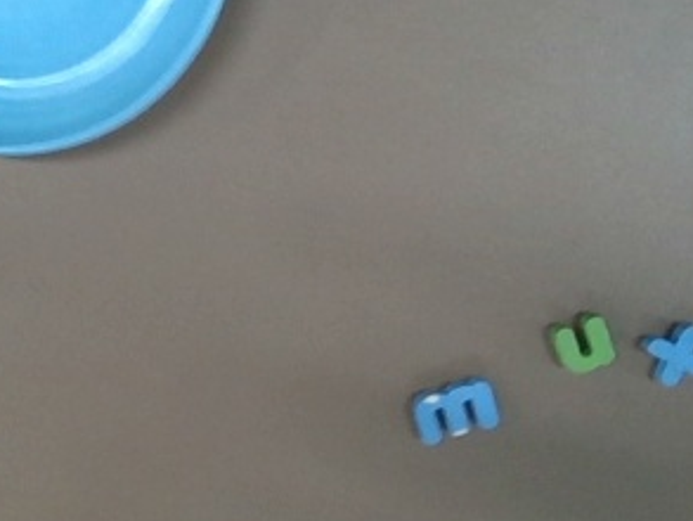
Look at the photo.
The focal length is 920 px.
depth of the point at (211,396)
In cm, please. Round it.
The depth is 44 cm.

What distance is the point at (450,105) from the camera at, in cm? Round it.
About 42 cm from the camera.

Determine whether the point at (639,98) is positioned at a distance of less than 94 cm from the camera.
yes

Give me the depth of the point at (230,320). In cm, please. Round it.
I'd say 43 cm.

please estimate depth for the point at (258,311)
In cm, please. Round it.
43 cm.

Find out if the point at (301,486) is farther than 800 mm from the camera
no

